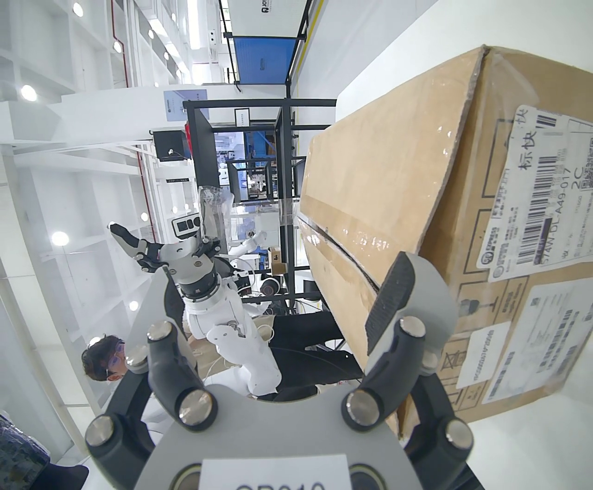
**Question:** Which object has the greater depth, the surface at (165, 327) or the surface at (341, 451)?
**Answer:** surface at (165, 327)

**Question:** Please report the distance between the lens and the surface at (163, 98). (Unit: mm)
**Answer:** 3207

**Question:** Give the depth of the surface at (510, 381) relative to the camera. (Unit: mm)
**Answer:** 152

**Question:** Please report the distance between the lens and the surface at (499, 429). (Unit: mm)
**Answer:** 229

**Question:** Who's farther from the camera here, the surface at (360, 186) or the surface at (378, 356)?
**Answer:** surface at (360, 186)

